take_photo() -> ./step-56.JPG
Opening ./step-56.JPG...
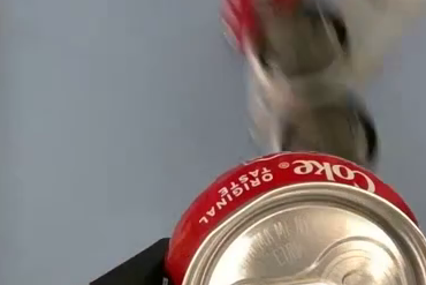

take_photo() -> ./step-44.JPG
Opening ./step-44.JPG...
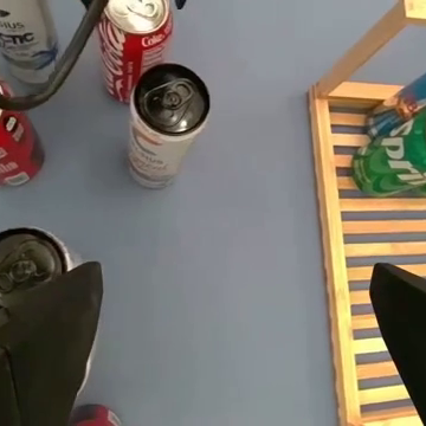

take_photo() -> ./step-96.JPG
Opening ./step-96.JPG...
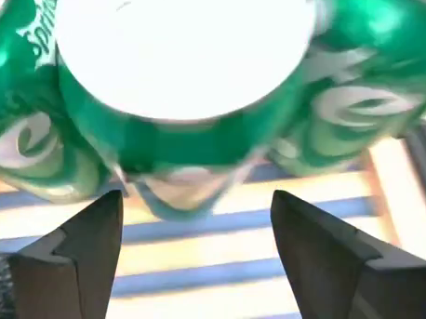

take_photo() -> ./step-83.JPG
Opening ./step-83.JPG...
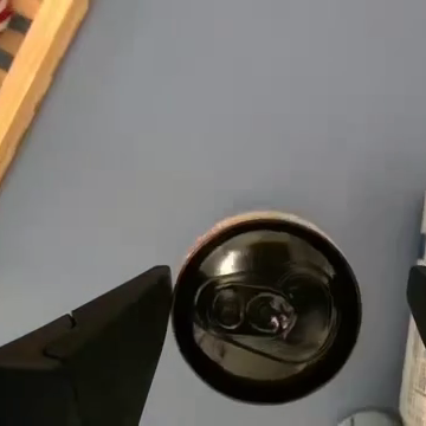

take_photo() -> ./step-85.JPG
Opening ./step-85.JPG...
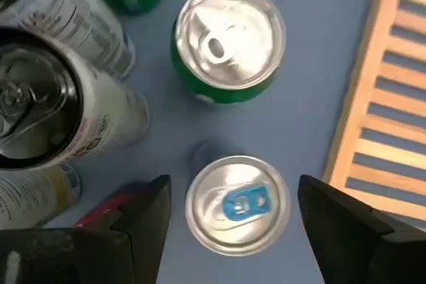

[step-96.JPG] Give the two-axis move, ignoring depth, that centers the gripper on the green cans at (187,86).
Centering the claw on the green cans at (187,86) means moving it 7 millimeters left and 47 millimeters up.
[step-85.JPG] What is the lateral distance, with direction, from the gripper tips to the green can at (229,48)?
Centering the tool tip on the green can at (229,48) calls for a sideways translation of 4 millimeters left.
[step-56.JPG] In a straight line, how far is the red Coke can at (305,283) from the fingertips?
The separation between the fingertips and the red Coke can at (305,283) measures 38 millimeters.
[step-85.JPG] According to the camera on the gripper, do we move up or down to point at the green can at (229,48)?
To point straight at the green can at (229,48), the robot's hand shifts in its camera picture up.
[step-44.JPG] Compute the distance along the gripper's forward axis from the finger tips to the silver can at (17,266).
The forward offset of the silver can at (17,266) from the gripper's fingertips along the gripper's pointing direction is 107 millimeters.
